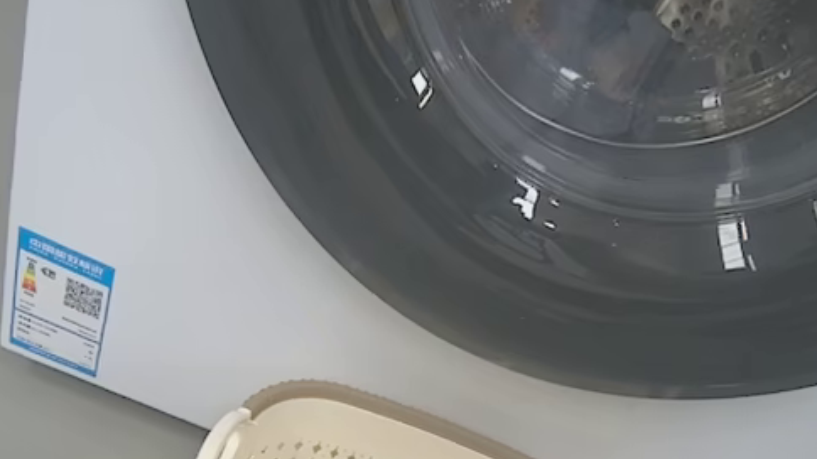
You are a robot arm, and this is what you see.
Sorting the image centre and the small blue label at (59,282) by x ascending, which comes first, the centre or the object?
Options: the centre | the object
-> the object
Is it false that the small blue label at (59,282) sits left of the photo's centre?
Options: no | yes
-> no
